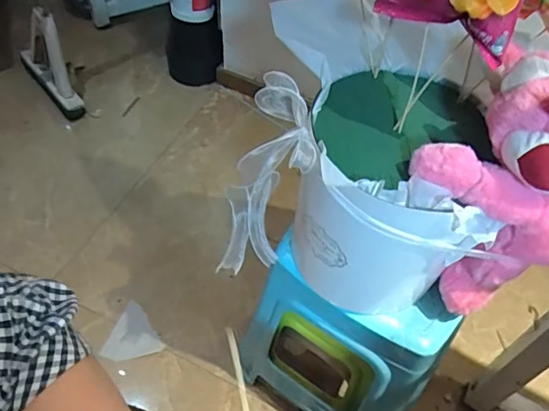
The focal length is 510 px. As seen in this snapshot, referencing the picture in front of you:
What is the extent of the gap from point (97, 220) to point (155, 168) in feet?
0.73

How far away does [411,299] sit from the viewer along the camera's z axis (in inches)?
26.95

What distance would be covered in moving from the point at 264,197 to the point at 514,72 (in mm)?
335

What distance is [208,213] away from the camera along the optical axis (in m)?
1.29

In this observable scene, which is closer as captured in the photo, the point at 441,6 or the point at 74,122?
the point at 441,6

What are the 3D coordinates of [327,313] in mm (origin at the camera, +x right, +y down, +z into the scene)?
(75, 154, 722)

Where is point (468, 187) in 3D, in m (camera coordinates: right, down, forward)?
(0.188, -0.018, 0.495)

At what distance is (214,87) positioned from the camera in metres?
1.57

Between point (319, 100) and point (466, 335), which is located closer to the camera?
point (319, 100)

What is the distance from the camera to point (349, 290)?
70.8cm

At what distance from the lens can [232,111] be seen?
4.891ft

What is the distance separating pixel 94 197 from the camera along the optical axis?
130.9 centimetres

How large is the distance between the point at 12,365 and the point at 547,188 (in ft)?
1.46

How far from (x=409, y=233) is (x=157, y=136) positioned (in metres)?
1.04

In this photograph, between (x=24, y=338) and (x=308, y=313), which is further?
(x=308, y=313)

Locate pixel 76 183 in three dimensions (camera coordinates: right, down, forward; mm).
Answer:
(-521, -58, 1326)

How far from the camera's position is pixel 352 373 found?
2.791ft

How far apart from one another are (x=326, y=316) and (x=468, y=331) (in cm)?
56.9

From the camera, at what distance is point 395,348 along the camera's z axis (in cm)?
68.5

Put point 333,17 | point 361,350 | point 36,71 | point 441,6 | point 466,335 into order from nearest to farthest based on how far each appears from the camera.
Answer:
point 441,6, point 333,17, point 361,350, point 466,335, point 36,71

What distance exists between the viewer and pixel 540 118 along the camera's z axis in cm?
45.1

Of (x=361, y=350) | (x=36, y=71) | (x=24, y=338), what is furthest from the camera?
(x=36, y=71)

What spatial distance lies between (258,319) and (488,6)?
2.008ft
